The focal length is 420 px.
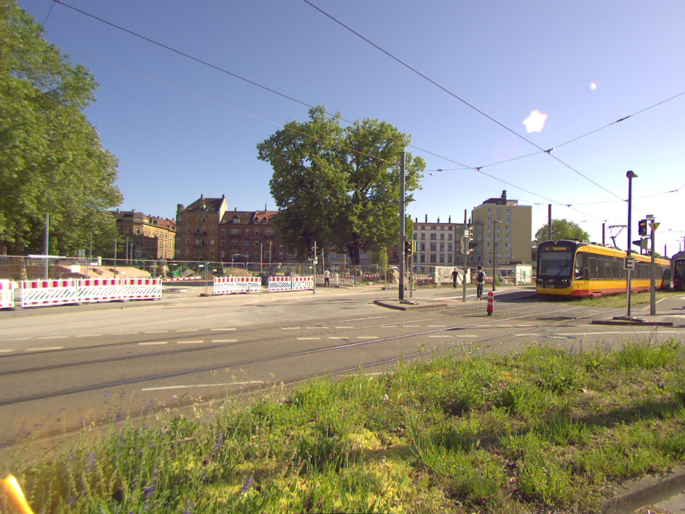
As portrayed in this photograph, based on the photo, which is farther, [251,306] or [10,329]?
[251,306]

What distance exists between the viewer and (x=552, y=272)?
78.2 feet

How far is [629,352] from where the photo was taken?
597 cm

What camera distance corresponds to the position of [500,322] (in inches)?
469

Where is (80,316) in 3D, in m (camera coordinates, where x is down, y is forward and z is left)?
(1.73, 12.92, 7.98)

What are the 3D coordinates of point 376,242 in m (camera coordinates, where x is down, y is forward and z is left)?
(-2.01, 60.50, -4.85)

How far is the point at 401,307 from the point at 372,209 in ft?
115

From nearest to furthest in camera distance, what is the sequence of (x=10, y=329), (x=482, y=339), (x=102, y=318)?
(x=482, y=339), (x=10, y=329), (x=102, y=318)

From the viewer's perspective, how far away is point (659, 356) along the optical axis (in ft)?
19.0

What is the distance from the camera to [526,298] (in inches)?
877

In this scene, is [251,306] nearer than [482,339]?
No

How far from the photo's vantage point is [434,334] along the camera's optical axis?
960 centimetres

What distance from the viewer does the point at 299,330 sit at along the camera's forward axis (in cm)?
999

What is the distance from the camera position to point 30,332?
9396mm

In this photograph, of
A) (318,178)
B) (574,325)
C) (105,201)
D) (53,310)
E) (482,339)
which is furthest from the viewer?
(318,178)

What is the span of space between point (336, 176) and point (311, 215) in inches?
209

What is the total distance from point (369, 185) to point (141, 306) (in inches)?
1794

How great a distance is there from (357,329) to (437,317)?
151 inches

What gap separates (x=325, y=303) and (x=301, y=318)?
564 centimetres

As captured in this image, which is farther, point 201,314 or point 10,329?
point 201,314

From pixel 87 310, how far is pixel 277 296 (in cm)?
939

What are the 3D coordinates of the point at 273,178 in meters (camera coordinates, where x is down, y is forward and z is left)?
(-9.90, 55.58, 9.05)

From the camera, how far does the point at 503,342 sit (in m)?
8.59
